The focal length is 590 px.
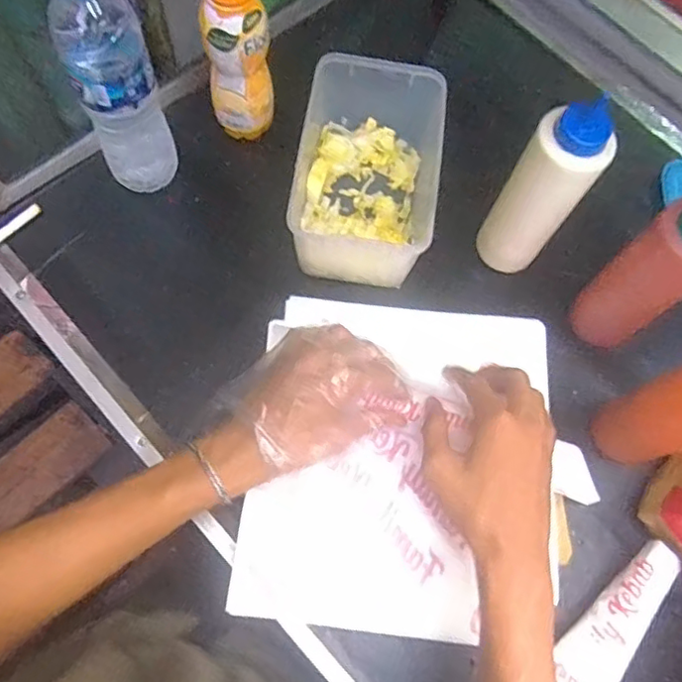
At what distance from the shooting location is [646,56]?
70.6cm

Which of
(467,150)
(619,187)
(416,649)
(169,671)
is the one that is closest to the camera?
(169,671)

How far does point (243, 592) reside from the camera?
47.6cm

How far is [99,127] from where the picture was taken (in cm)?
54.1

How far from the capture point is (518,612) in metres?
0.385

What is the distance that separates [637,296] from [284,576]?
368 mm

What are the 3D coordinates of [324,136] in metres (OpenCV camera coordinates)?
(-0.017, -0.212, 0.612)

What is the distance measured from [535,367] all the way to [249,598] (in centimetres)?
32.3

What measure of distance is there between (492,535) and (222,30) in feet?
1.488

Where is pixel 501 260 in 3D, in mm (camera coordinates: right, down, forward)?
(155, -78, 573)

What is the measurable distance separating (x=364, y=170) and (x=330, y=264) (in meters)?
0.134

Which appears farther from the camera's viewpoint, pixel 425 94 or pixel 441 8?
pixel 441 8

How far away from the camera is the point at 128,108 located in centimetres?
50.1

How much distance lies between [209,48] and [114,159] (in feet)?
0.462

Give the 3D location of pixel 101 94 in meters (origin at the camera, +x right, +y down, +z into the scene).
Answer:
(-0.190, -0.195, 0.468)

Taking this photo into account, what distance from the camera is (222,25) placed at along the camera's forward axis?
0.494m

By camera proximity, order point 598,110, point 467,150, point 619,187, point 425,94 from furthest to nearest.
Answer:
point 467,150
point 619,187
point 425,94
point 598,110

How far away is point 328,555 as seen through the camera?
19.34 inches

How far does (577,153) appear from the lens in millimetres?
442

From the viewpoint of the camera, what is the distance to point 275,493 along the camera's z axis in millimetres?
497

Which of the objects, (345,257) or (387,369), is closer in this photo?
(387,369)

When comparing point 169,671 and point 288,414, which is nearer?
point 169,671

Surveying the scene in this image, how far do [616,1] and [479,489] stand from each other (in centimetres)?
63.8
